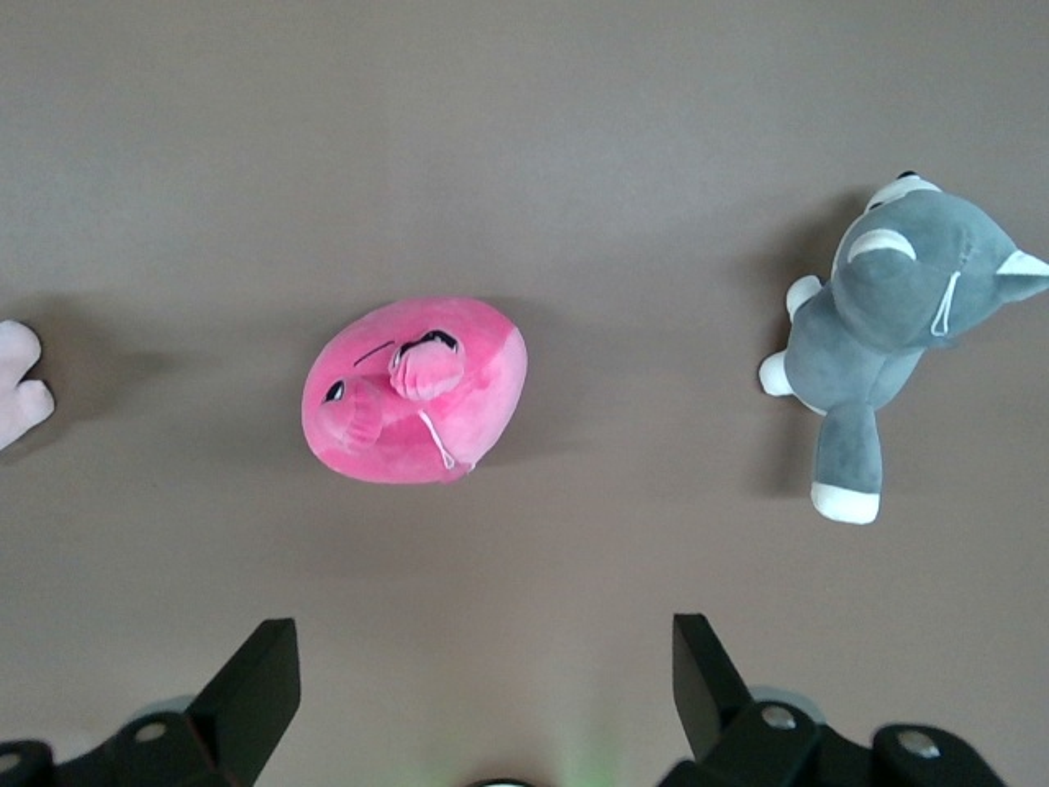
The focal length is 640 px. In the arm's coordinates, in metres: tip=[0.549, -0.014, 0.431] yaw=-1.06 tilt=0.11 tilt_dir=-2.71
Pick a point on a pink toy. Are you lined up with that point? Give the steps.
Pink toy: pixel (413, 392)
Spot straight below the gripper: (513, 373)
Error right in the image ≈ -0.062 m
Error up in the image ≈ 0.006 m (measured parallel to the ground, though from here the point appears below the landing spot)
Image right, in the arm's axes = (cos(yaw), sin(yaw)) = (cos(-1.06), sin(-1.06)) = (0.489, -0.872)
Image up, in the arm's axes = (-sin(yaw), cos(yaw)) = (0.872, 0.489)
Move = error right · image right + error up · image up = -0.062 · (0.489, -0.872) + 0.006 · (0.872, 0.489) = (-0.025, 0.057) m
Goal = tip + move = (0.549, -0.014) + (-0.025, 0.057) = (0.524, 0.043) m
Distance to move = √((-0.025)² + 0.057²) = 0.062 m
Lined up (within 0.02 m)? 0.062 ≥ 0.02, so no
